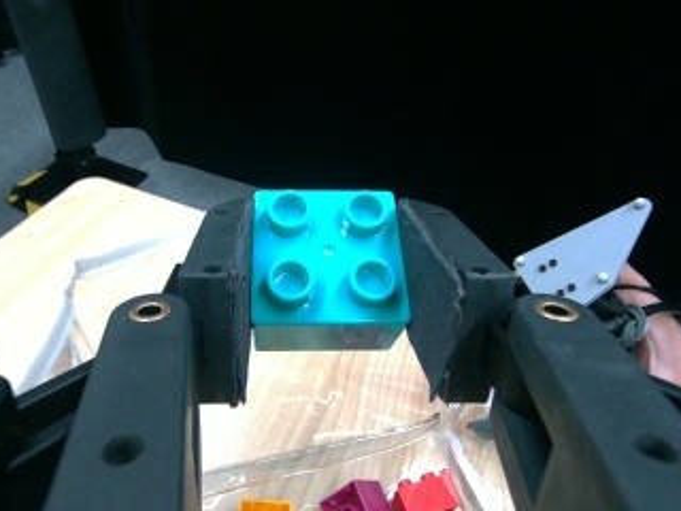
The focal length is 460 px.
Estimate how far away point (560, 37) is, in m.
0.777
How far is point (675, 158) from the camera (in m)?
0.800
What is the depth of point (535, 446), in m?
0.070
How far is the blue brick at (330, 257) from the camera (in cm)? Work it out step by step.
Real span ≈ 4.1 cm
Opposite edges: (330, 192), (330, 348)
Span in the image = 348 − 192 = 156 px
Distance = focal length × real span ÷ span in the image = 460 × 4.1 ÷ 156 = 12.1 cm
